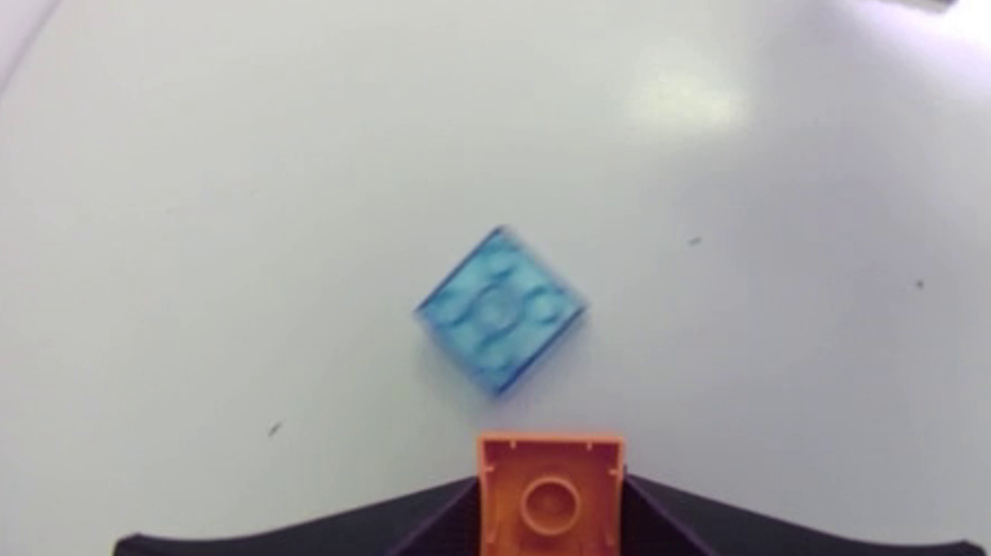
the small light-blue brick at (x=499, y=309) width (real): 3.3 centimetres
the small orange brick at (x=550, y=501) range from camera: 10.9 centimetres
